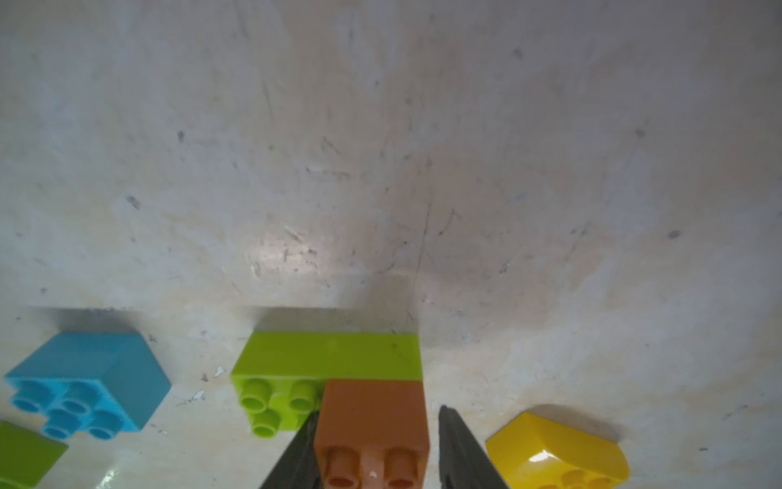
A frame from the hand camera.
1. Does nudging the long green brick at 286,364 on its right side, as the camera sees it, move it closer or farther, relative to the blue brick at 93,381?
Closer.
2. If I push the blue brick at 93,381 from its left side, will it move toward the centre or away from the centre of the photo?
Toward the centre.
